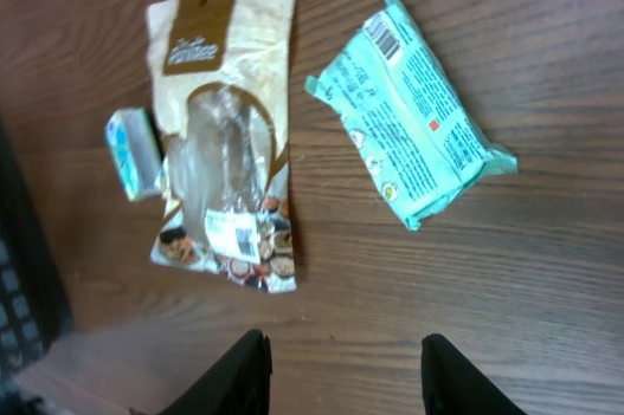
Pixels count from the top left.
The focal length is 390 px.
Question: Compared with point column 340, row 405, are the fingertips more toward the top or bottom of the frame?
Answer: top

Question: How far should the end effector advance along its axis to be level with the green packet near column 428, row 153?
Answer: approx. 14.0 cm

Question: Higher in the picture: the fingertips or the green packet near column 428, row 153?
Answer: the green packet near column 428, row 153

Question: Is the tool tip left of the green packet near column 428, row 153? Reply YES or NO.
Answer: YES

